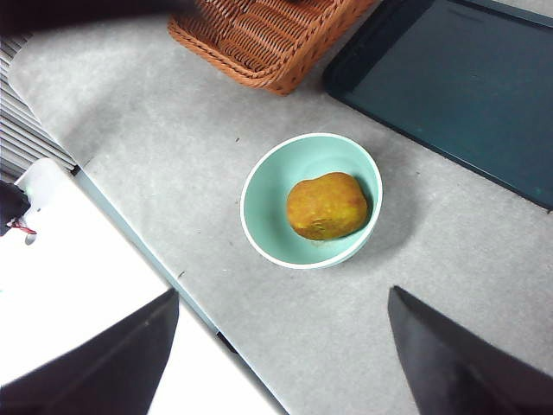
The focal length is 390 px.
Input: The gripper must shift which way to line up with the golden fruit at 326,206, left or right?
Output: right
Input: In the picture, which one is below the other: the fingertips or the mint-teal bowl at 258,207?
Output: the fingertips
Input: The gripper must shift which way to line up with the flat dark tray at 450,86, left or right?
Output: right
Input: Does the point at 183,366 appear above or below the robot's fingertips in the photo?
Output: below
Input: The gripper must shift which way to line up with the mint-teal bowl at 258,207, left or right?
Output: left
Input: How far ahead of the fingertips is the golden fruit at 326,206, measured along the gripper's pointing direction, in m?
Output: 0.189 meters
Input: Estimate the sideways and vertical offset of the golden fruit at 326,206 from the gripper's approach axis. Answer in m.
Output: right: 0.034 meters, down: 0.041 meters
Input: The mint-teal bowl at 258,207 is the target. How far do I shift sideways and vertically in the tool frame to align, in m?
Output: left: 0.022 meters, down: 0.053 meters
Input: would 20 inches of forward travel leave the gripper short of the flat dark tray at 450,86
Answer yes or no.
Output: no
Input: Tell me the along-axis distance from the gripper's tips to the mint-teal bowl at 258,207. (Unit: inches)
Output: 8.5 inches
